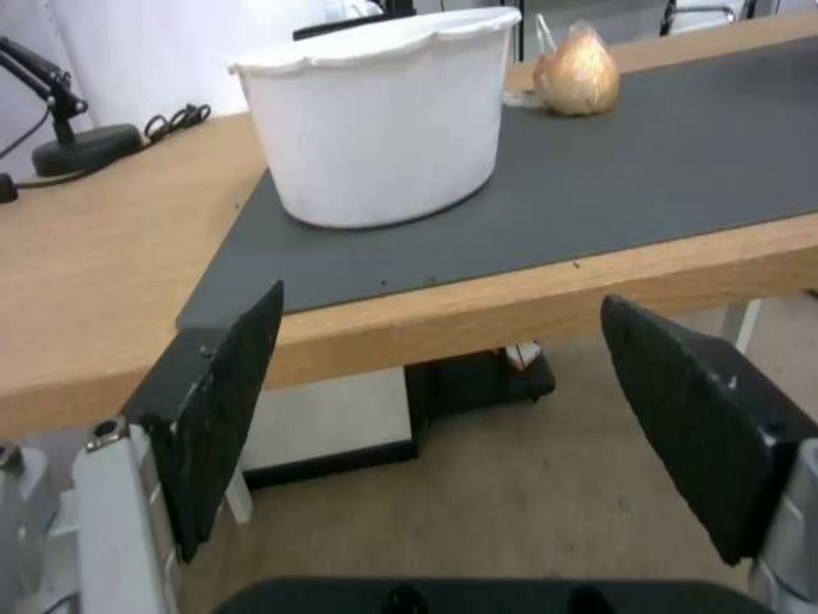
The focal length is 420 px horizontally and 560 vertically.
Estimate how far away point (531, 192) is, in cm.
31.0
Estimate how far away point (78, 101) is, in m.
0.623
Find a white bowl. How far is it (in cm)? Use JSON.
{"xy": [376, 116], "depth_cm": 25.3}
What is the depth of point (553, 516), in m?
1.000
